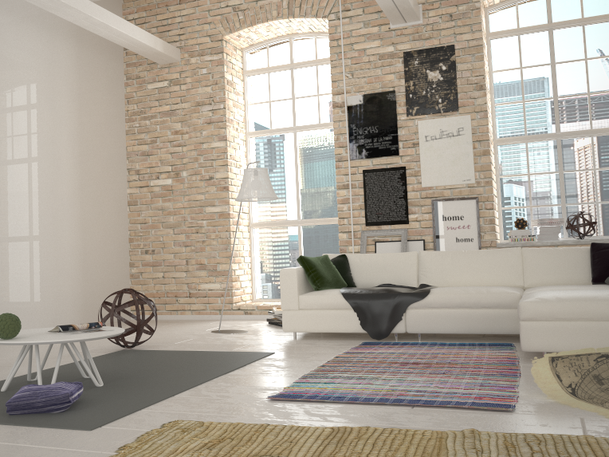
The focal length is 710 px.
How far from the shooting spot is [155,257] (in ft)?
31.3

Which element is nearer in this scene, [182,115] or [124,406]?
[124,406]

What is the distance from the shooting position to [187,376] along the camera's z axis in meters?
4.73

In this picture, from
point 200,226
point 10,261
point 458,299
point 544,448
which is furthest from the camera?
point 200,226

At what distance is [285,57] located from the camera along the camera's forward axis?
32.1ft

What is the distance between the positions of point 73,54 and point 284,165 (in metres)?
3.14

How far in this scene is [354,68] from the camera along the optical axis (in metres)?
8.76

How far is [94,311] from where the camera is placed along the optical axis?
29.0 feet

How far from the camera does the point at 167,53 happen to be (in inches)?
361

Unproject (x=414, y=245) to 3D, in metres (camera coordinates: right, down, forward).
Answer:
(1.25, 0.19, 8.46)

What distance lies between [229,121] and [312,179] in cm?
136

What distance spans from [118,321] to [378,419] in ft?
12.6

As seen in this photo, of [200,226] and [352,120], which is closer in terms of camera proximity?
[352,120]

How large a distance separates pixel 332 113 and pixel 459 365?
206 inches

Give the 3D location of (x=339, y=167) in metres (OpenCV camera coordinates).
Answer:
(0.42, -0.75, 8.79)

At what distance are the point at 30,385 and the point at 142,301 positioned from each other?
2.48 meters

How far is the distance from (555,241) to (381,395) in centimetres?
468

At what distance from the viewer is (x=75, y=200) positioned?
8.54 meters

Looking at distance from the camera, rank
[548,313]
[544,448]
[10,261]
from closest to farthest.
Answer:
[544,448] < [548,313] < [10,261]

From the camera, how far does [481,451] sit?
9.36 ft

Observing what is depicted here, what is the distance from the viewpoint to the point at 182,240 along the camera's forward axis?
31.0ft

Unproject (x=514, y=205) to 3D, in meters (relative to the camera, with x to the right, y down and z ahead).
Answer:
(2.49, -0.28, 8.85)

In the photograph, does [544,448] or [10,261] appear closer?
[544,448]
